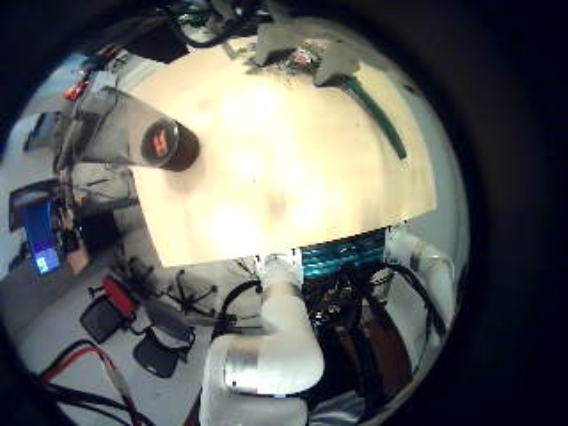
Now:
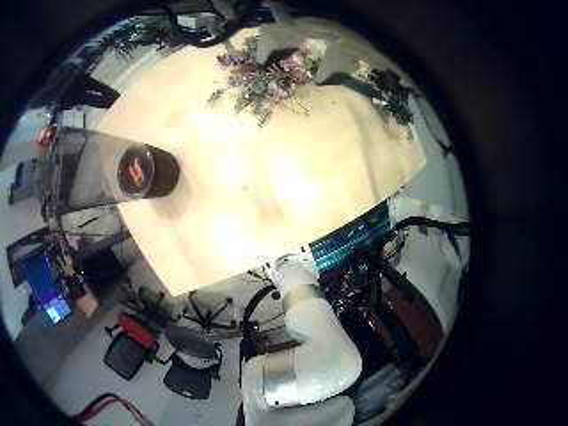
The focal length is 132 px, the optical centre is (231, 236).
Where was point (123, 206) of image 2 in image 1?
[138, 172]
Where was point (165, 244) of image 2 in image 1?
[169, 216]
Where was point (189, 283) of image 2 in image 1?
[184, 257]
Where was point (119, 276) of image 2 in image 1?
[114, 241]
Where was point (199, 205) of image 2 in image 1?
[210, 187]
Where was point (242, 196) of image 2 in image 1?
[250, 188]
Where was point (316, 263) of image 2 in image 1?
[303, 269]
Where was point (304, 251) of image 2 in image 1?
[294, 254]
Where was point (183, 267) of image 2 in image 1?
[180, 241]
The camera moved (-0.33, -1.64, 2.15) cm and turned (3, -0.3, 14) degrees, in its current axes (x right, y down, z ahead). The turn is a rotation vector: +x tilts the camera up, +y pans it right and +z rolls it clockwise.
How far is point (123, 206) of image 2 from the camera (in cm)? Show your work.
In image 1: (138, 172)
Lens distortion: too large to triangulate
Depth by eye ≈ 34.2 cm
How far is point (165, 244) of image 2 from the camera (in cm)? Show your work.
In image 1: (169, 216)
Lens distortion: small
Corrected for the turn = (169, 216) rotated by (-3, 0.3, -14) degrees = (168, 238)
Parallax in y = 238 - 244 = -6 px, too small to triangulate
Depth by eye ≈ 35.4 cm
